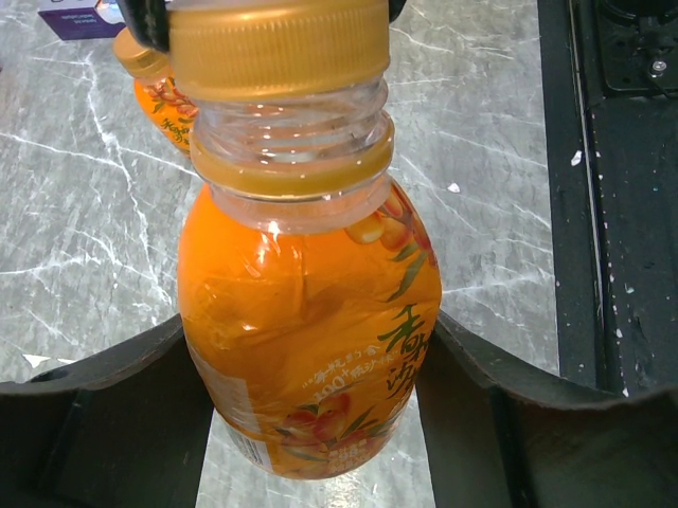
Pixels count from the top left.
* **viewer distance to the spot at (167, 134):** 36 centimetres
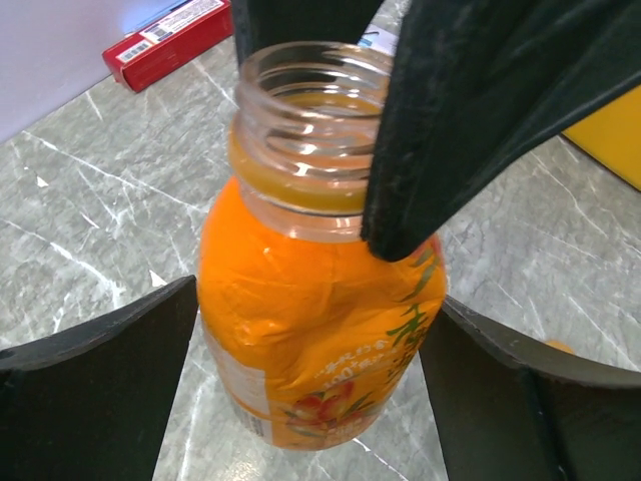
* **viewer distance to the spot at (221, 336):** 9 centimetres
